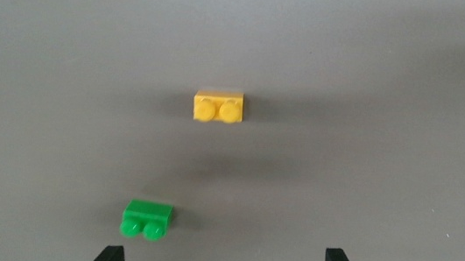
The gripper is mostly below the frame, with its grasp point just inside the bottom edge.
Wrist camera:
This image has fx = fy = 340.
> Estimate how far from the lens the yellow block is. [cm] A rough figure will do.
44 cm
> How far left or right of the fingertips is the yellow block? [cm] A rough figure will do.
Left 3 cm
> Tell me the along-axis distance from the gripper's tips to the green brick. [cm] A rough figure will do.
31 cm
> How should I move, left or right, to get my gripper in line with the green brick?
Left
